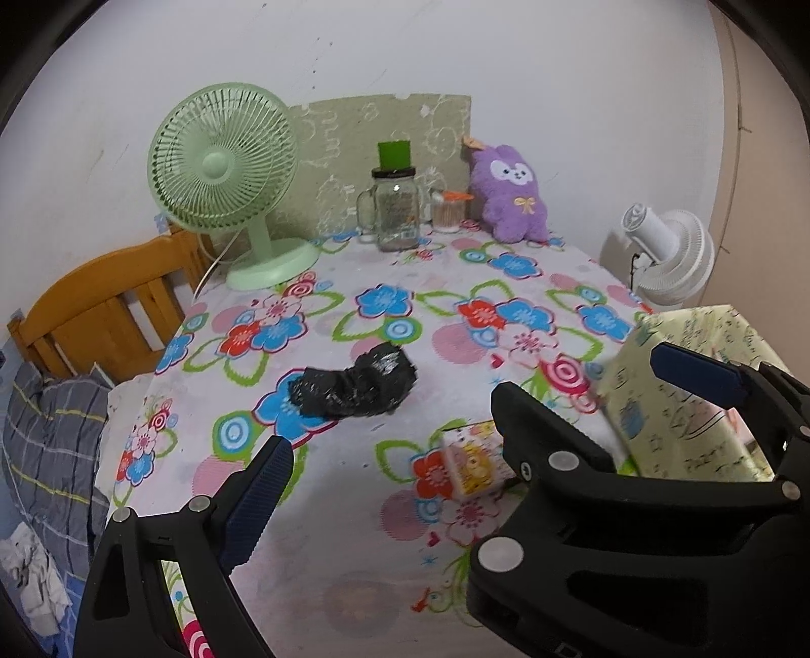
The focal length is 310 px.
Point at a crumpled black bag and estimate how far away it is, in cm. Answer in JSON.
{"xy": [355, 387], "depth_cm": 24.8}
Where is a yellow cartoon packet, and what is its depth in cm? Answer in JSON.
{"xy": [474, 458], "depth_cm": 19.5}
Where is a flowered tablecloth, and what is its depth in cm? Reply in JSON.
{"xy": [385, 304], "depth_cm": 38.1}
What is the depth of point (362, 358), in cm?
25.4
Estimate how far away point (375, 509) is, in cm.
19.6
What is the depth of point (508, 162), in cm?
49.7
